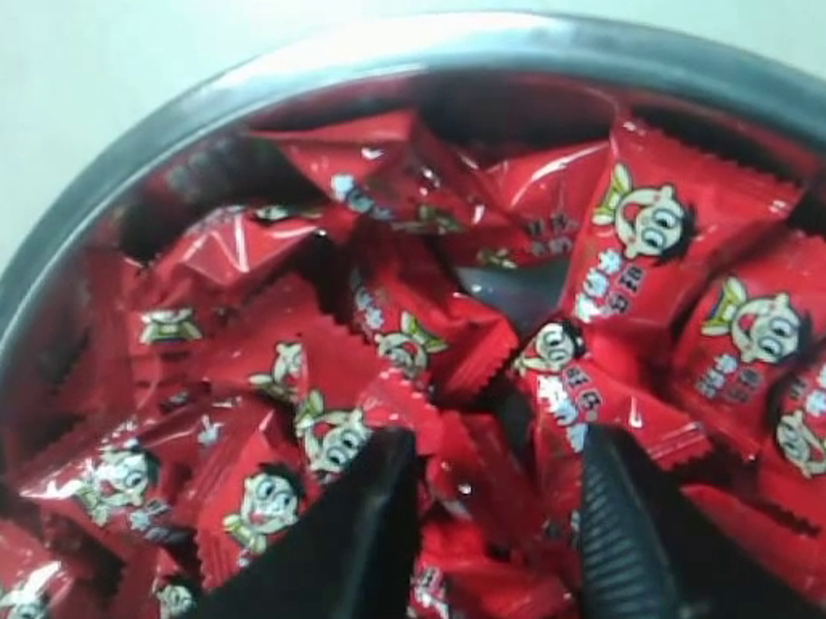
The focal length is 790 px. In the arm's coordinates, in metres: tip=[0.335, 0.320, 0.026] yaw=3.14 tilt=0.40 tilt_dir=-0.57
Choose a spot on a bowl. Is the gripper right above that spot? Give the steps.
Bowl: pixel (497, 74)
Going straight down, the gripper lands at: (535, 438)
Offset right in the picture ≈ -0.004 m
Offset up in the picture ≈ 0.061 m
Picture right, in the arm's axes = (cos(yaw), sin(yaw)) = (cos(3.14), sin(3.14)) = (-1.000, 0.002)
Picture up, in the arm's axes = (-sin(yaw), cos(yaw)) = (-0.002, -1.000)
Move = offset right × picture right + offset up × picture up = -0.004 × (-1.000, 0.002) + 0.061 × (-0.002, -1.000) = (0.004, -0.061) m
Goal = tip + move = (0.335, 0.320) + (0.004, -0.061) = (0.339, 0.259) m
Distance to move = √(0.004² + (-0.061)²) = 0.061 m
Lined up (within 0.02 m)? 0.061 ≥ 0.02, so no
